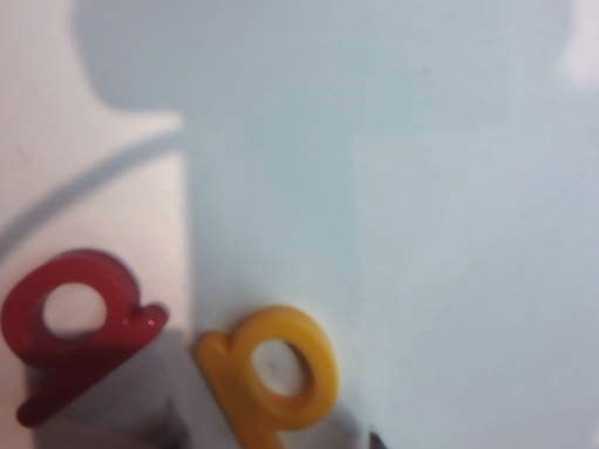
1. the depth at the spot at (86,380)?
~3.9 inches.
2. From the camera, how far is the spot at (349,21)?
~3.5 inches.
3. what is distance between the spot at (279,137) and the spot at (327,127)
~0.3 inches.
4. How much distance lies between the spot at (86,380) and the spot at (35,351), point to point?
~0.4 inches.
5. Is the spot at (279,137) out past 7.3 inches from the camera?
No.
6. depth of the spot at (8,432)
~4.1 inches.
